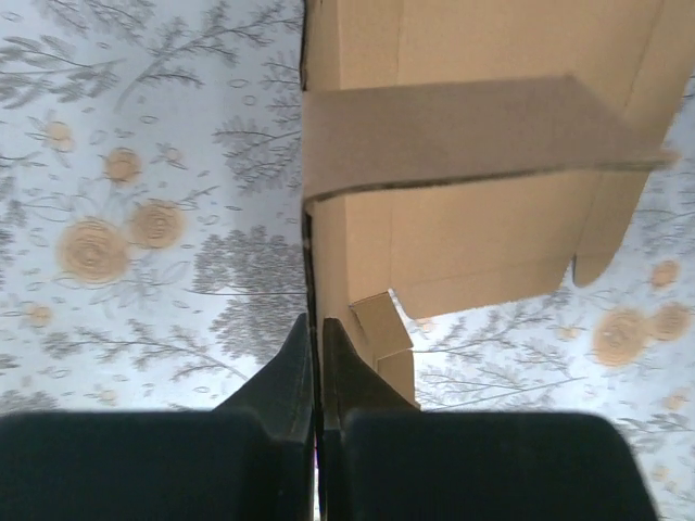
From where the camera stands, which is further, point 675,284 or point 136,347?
point 675,284

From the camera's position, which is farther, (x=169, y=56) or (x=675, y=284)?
(x=675, y=284)

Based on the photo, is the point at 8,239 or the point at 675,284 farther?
the point at 675,284

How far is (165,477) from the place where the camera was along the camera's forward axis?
1.18 inches

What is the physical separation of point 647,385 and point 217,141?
1.189ft

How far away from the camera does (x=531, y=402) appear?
34.9cm

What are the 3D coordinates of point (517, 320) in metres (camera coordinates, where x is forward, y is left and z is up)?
(0.333, -0.120, -0.043)

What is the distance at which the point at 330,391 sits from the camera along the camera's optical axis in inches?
3.43

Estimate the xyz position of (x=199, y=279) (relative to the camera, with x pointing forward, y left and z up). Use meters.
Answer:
(0.288, 0.093, -0.012)

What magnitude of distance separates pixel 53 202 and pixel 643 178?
0.38m

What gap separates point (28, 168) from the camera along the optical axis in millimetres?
258

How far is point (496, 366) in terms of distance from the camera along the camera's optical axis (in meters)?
0.34

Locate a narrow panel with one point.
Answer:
(454,136)

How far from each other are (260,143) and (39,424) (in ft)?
0.86

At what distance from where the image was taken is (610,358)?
0.35 m

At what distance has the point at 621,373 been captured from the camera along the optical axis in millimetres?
358

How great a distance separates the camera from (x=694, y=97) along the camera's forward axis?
1.060 feet

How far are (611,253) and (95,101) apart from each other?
13.75 inches
